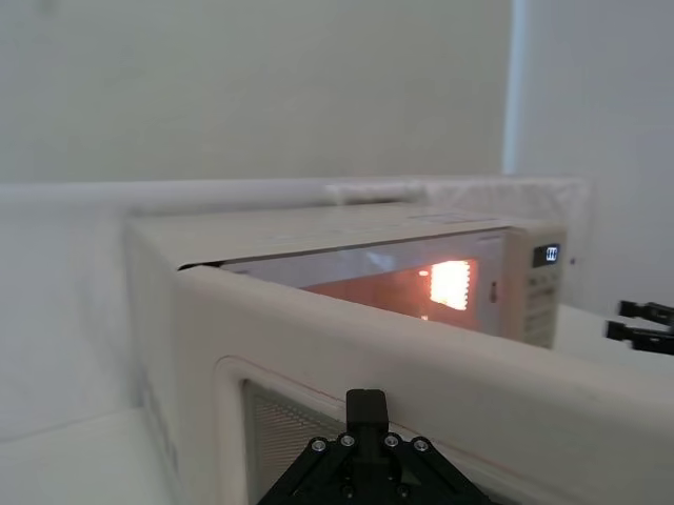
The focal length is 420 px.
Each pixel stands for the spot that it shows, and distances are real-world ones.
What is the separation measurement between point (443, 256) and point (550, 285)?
0.175m

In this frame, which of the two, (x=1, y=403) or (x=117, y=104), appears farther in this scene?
(x=117, y=104)

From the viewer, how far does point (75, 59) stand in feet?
1.680

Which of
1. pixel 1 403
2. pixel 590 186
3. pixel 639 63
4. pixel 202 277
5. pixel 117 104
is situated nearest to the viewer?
pixel 202 277

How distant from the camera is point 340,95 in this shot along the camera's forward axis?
0.753 metres

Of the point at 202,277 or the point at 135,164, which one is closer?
the point at 202,277

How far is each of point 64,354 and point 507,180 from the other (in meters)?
0.835

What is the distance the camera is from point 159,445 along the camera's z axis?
453mm

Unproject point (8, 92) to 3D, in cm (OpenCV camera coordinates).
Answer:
(-38.7, -18.8, 48.3)

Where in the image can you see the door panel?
(347, 358)

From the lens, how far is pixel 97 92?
1.748 ft

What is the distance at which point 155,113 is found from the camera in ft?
1.893

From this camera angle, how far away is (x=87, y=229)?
1.544 feet

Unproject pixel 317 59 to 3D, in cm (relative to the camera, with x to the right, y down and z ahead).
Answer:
(-4.1, -33.2, 71.3)

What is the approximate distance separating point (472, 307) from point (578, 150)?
2.663ft

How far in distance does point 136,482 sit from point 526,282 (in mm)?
457

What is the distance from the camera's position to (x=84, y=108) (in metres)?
0.528

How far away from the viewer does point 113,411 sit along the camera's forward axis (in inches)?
20.69
